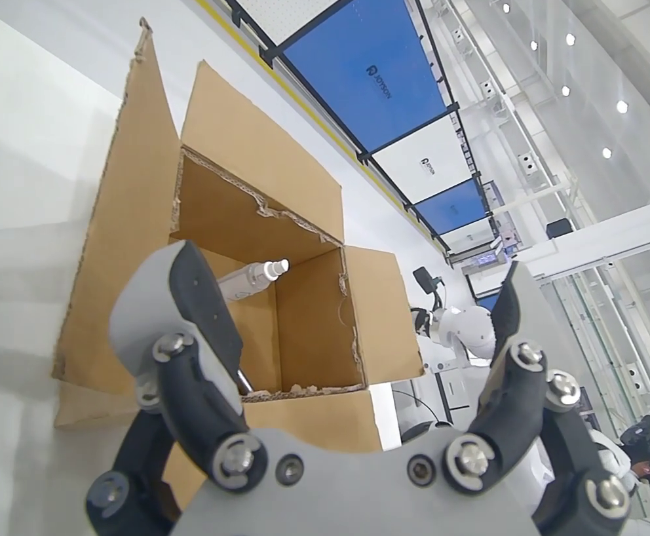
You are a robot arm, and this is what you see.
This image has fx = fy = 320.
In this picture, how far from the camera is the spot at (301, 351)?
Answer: 1.7 ft
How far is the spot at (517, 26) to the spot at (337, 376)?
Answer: 26.9 ft
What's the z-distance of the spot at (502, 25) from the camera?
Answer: 18.8 ft
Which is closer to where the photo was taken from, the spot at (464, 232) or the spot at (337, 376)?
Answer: The spot at (337, 376)
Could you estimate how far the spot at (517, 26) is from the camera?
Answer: 18.2 ft
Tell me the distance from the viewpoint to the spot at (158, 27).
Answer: 4.9 ft
